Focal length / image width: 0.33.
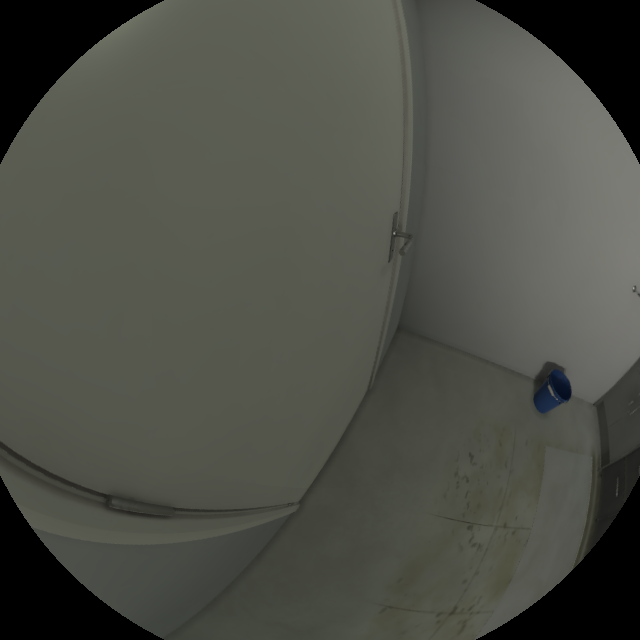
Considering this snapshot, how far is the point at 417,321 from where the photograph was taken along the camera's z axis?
153.1cm

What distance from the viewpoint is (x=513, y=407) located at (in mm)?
1006

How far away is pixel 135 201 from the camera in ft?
0.22

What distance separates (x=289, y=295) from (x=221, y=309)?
8.6 cm

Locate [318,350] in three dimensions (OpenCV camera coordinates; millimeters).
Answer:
(-2, 49, 342)

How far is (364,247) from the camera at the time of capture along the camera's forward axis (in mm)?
375

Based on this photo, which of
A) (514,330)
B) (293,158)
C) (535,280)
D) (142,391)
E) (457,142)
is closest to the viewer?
(142,391)

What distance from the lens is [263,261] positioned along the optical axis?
0.17 meters

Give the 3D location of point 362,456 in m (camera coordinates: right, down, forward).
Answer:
(0.231, 0.742, 0.987)

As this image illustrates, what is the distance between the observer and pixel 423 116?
1.808 ft

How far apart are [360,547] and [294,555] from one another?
0.33 m

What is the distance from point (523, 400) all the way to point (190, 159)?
2.00 m

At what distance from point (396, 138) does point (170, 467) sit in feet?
2.21

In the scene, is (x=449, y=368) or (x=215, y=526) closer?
(x=215, y=526)

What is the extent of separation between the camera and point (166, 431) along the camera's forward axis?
0.403ft

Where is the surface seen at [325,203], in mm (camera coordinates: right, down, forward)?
(6, -131, 217)

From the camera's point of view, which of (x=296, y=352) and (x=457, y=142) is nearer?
(x=296, y=352)

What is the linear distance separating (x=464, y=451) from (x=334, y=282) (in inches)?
51.91

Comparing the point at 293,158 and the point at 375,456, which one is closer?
the point at 293,158

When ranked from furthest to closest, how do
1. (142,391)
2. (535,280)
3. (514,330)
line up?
(514,330) → (535,280) → (142,391)

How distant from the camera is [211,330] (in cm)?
14.5

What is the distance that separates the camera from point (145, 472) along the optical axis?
103mm

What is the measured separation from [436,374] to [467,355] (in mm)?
369
